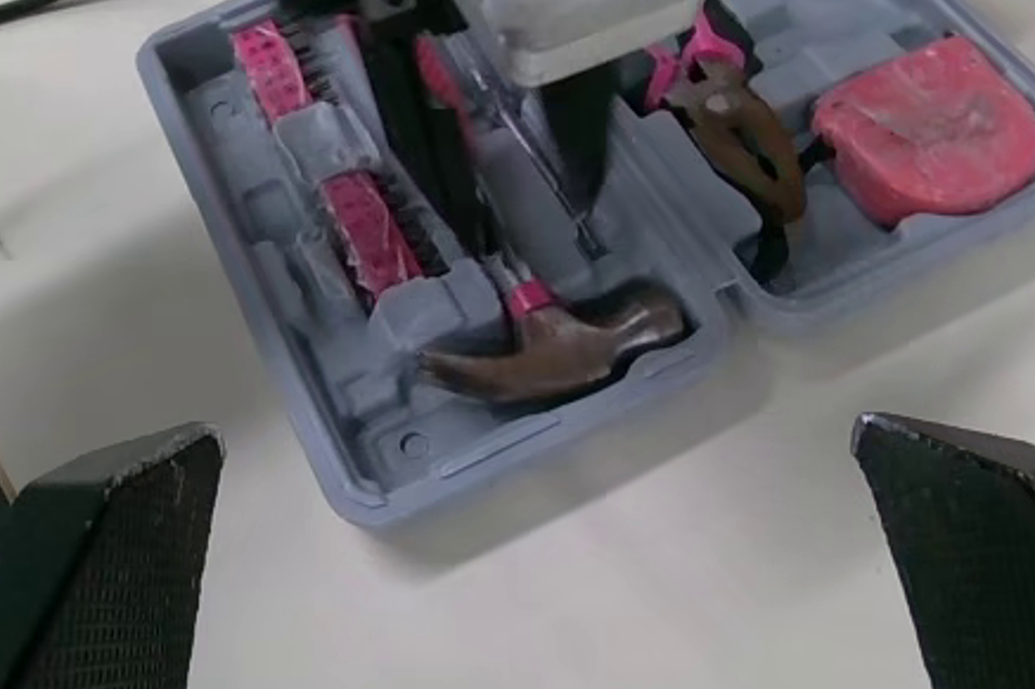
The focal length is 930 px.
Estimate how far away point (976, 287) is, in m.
0.268
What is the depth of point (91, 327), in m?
0.300
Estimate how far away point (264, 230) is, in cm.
29.7
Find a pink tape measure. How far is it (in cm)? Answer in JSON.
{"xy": [929, 126], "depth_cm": 27.2}
